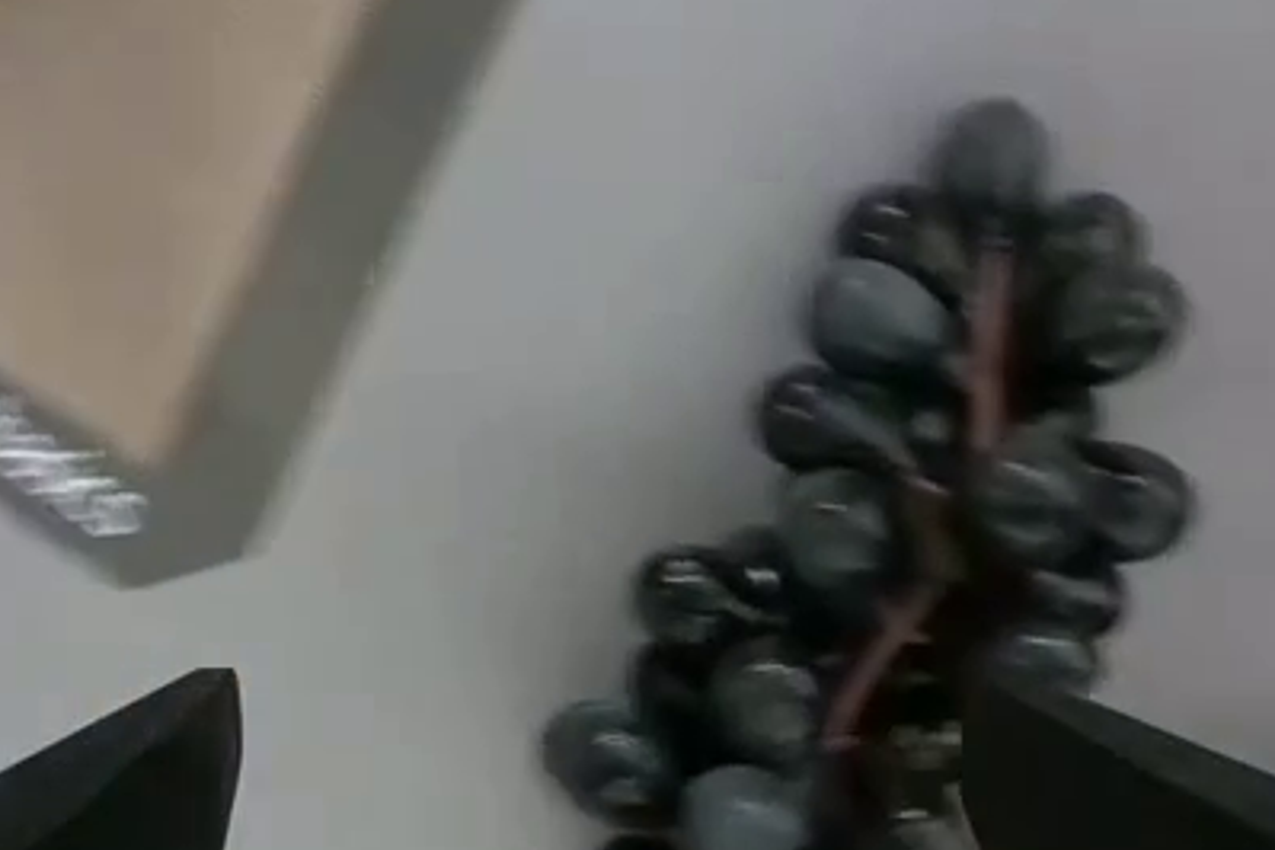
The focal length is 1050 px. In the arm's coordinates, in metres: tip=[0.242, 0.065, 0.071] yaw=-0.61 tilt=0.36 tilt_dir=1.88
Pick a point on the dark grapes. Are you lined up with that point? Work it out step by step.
Dark grapes: at (880, 682)
Spot straight below the gripper: (678, 630)
Error right in the picture ≈ 0.028 m
Error up in the picture ≈ -0.006 m
Picture right, in the arm's axes = (cos(yaw), sin(yaw)) = (cos(-0.61), sin(-0.61)) = (0.820, -0.573)
Picture up, in the arm's axes = (-sin(yaw), cos(yaw)) = (0.573, 0.820)
Move = error right × picture right + error up × picture up = 0.028 × (0.820, -0.573) + (-0.006) × (0.573, 0.820) = (0.020, -0.021) m
Target = tip + move = (0.242, 0.065) + (0.020, -0.021) = (0.262, 0.044) m
Length of the move = √(0.020² + (-0.021)²) = 0.029 m
Lined up (within 0.02 m)? 0.029 ≥ 0.02, so no
